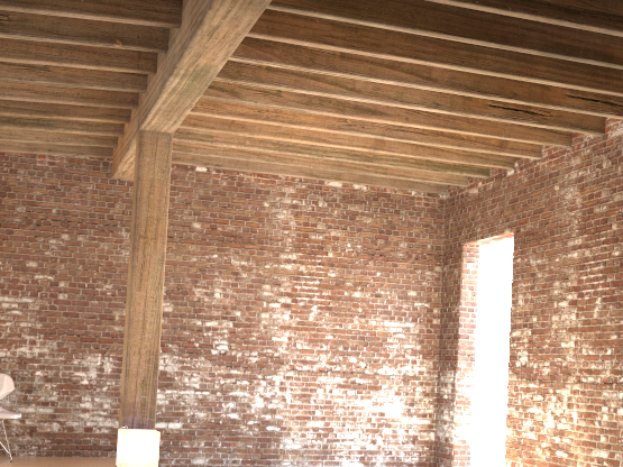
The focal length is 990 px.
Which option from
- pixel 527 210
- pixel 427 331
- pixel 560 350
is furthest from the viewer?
pixel 427 331

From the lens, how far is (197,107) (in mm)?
9339

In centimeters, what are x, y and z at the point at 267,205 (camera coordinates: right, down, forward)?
(-52, -32, 1193)

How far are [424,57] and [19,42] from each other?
3.07 metres

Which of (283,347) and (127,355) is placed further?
(283,347)

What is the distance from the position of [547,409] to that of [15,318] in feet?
19.0

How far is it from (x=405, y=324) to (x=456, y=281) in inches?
33.2

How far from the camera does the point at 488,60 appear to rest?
762cm

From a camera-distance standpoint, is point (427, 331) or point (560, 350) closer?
point (560, 350)

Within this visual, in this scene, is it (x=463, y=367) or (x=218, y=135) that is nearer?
(x=218, y=135)

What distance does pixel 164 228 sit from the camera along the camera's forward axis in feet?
29.1

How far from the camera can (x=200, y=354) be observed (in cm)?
1148

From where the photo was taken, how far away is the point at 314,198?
1211 cm

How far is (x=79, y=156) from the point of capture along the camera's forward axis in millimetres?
11364

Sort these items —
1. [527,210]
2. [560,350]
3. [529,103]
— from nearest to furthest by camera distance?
[529,103] → [560,350] → [527,210]

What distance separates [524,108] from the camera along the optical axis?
29.6 ft

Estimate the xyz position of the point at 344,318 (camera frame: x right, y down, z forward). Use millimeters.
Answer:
(401, 1036, 12035)

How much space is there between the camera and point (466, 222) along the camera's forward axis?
39.2 feet

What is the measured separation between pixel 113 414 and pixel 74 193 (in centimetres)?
251

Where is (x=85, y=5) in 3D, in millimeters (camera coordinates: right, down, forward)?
(-1488, -1494, 6782)

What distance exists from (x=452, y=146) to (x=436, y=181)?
185 cm

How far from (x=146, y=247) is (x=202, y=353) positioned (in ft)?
9.68

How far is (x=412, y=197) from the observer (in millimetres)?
12482
